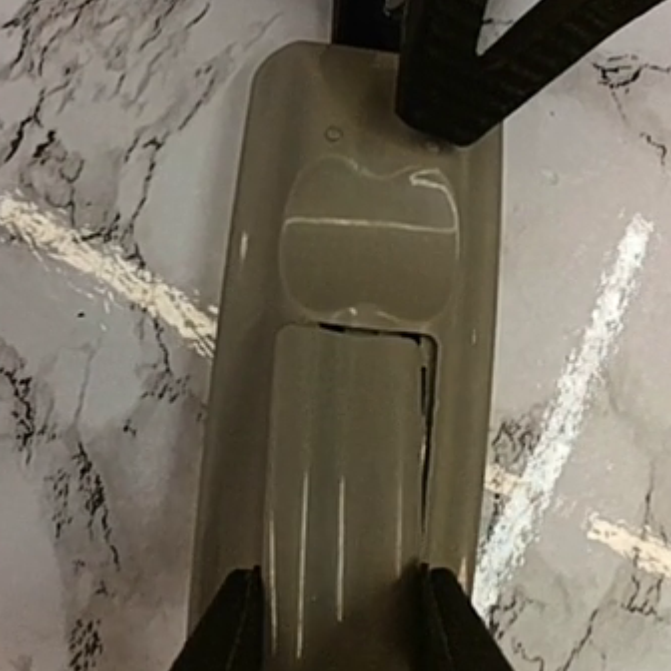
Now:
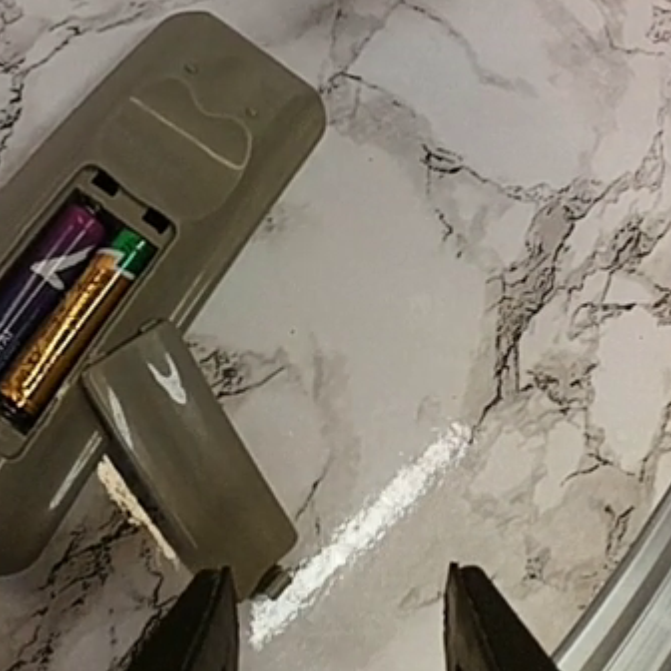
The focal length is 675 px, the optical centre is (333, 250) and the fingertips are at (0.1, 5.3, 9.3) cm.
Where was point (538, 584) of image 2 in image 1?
out of view
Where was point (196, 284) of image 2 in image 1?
[481, 387]
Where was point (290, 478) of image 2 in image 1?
[624, 506]
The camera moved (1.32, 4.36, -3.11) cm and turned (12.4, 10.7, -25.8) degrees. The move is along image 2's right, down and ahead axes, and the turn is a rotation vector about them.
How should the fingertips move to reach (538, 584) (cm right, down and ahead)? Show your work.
Match in image 1: out of view, so can't triangulate
Depth by eye ≈ 16.2 cm
Right of the camera ≈ 5.5 cm
Down from the camera ≈ 9.0 cm
Offset = (right, down, depth) - fingertips = (5.5, 9.0, 16.2) - (0.1, 5.3, 9.3) = (5.4, 3.7, 6.9) cm
If I closed now, would that point be between the fingertips? no
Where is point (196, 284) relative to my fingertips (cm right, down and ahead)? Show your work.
Match in image 1: (481, 387)
Lens distortion: small
Corrected for the turn = (481, 387) rotated by (-12.4, -10.7, 25.8) degrees = (250, 568)
Disparity in y = 568 - 284 = 284 px
Pixels from centre = 568 - 250 = 318 px
Depth = (focal length · move down - pixels from centre · move ahead) / disparity = (675 · 4.36 - 318 · (-3.11)) / 284 = (2943 - (-988.98)) / 284 = 3931.98 / 284 = 13.8 cm
Right of the camera = (x - centre x) · depth / focal length = (196 - 333) · 13.8 / 675 = -2.8 cm
Down from the camera = (y - centre y) · depth / focal length = (284 - 250) · 13.8 / 675 = 0.7 cm
Offset = (right, down, depth) - fingertips = (-2.8, 0.7, 13.8) - (0.1, 5.3, 9.3) = (-2.9, -4.6, 4.5) cm
If I closed now, would that point be between the fingertips? no
